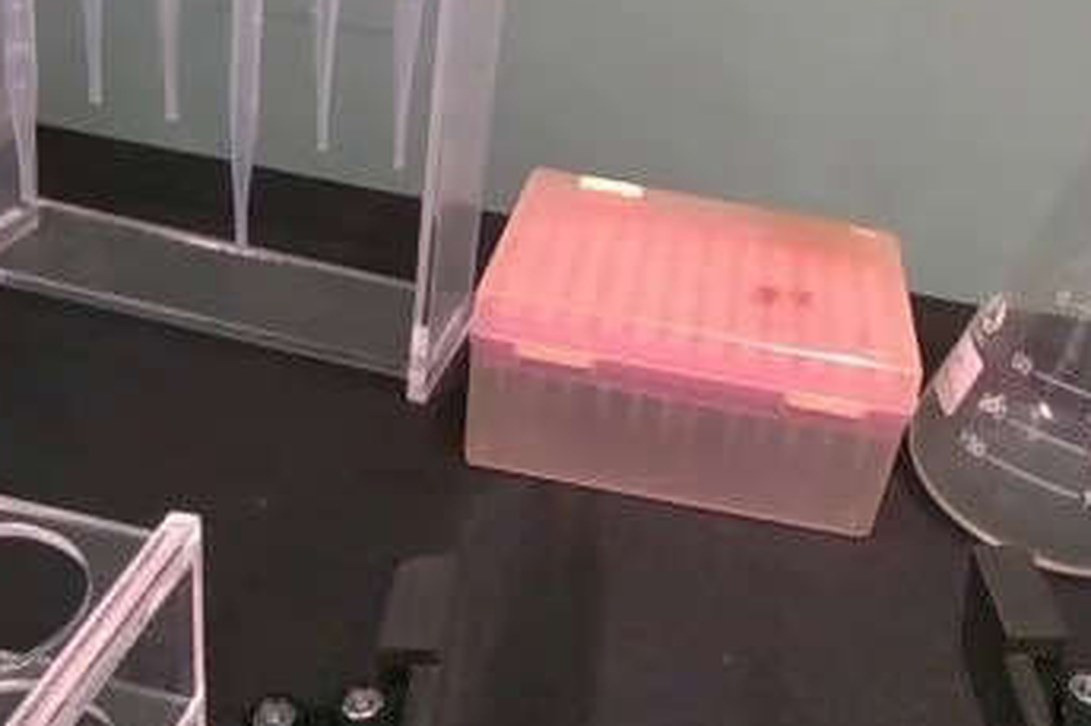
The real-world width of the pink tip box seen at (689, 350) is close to 0.119 metres.
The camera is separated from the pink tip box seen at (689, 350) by 0.333 metres.
